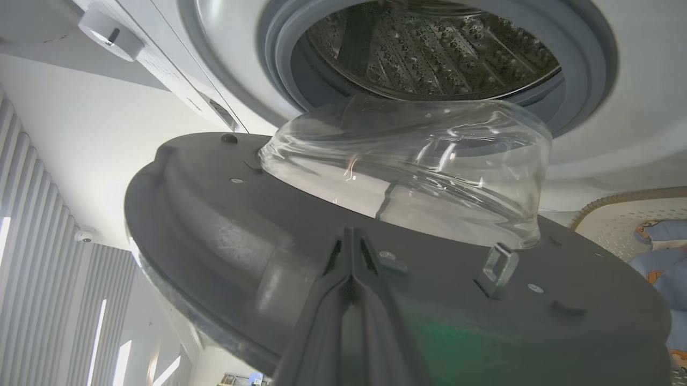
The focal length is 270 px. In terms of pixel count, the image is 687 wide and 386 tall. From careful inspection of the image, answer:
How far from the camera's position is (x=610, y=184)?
36.4 centimetres

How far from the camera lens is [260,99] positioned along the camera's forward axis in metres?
0.36

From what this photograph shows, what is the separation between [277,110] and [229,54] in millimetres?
130

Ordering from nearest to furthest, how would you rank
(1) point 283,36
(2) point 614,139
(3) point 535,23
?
1. (3) point 535,23
2. (1) point 283,36
3. (2) point 614,139

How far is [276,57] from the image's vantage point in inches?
9.62

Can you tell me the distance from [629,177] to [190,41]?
0.52 m

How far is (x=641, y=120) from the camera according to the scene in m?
0.22

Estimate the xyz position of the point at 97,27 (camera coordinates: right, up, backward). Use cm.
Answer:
(-23.4, 15.7, -24.7)

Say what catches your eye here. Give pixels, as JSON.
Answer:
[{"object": "washing machine door", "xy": [214, 214]}, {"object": "drum", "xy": [429, 53]}]

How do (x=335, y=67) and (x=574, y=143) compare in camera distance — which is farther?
(x=335, y=67)

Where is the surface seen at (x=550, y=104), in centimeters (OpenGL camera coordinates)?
(22.9, 9.4, -28.7)

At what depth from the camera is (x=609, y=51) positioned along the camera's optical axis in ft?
0.52

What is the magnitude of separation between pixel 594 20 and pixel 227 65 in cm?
30.3

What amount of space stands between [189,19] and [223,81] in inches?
3.81

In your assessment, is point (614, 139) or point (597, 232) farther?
point (597, 232)

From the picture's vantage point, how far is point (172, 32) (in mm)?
232

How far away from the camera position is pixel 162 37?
9.64 inches

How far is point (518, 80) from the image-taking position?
36.8 cm
